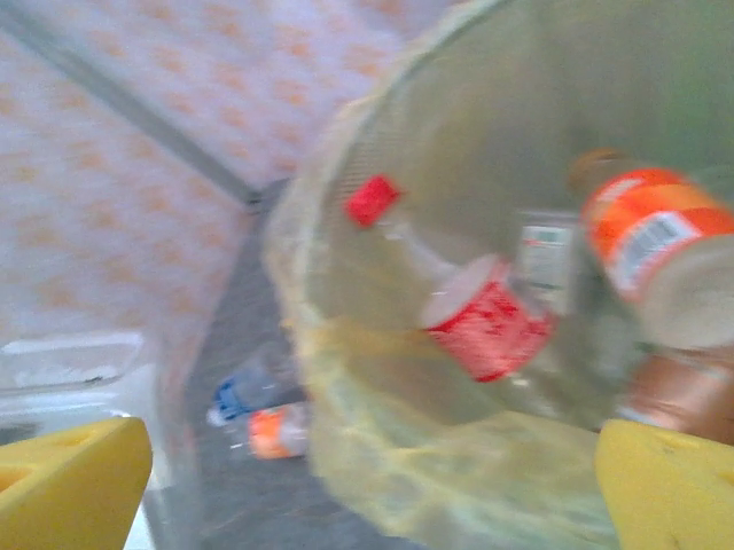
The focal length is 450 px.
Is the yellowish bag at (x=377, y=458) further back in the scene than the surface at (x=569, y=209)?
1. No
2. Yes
1.

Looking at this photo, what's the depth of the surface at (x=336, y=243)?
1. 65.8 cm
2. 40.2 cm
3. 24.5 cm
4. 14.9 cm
3.

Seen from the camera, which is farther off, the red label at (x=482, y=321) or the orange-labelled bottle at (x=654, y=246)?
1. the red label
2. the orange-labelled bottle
1.

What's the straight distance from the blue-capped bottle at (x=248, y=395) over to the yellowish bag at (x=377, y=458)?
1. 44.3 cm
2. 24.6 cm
1.

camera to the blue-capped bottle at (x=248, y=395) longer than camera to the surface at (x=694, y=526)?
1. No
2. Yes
2.

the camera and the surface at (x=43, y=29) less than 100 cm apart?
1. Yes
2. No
1.

